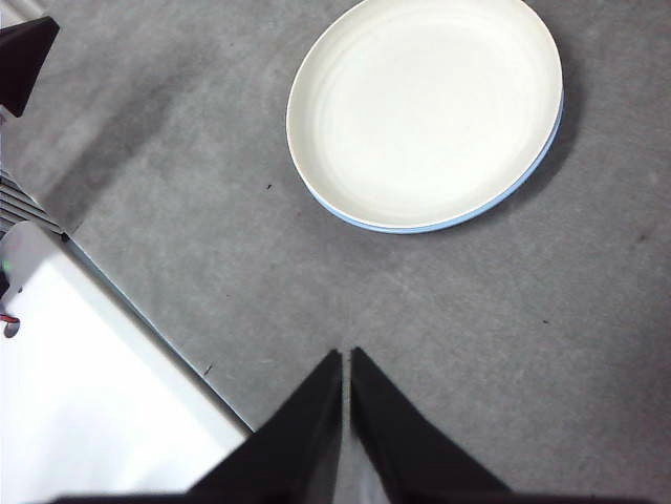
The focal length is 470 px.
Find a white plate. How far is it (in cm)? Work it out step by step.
Location: (424, 109)
Opposite edges: (286, 117), (561, 117)
Apparent size = 561 − 286 = 275 px
Physical size ≈ 20.4 cm
Depth = focal length × physical size ÷ apparent size = 470 × 20.4 ÷ 275 = 34.9 cm
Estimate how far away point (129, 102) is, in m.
0.508
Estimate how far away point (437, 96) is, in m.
0.373
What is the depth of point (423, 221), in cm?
32.9
